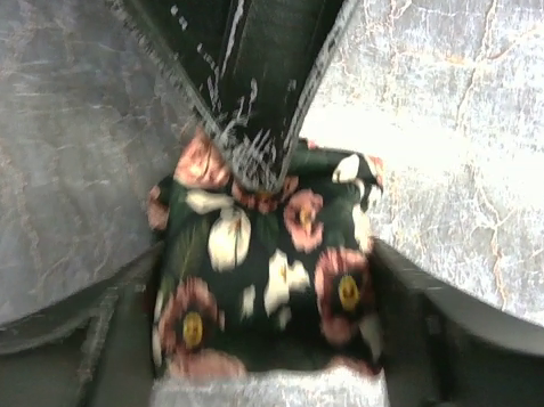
Q1. Depth estimate for the spot at [423, 260], please.
A1. 0.189 m

Q2. Determine whether the spot at [432, 86] is positioned at a distance of less than 0.09 m from the camera. (yes/no)
A2. no

Q3. distance camera the spot at [540, 335]
A3. 0.074 m

Q4. Tell me the distance between the spot at [540, 335] and the spot at [110, 300].
A4. 0.082 m

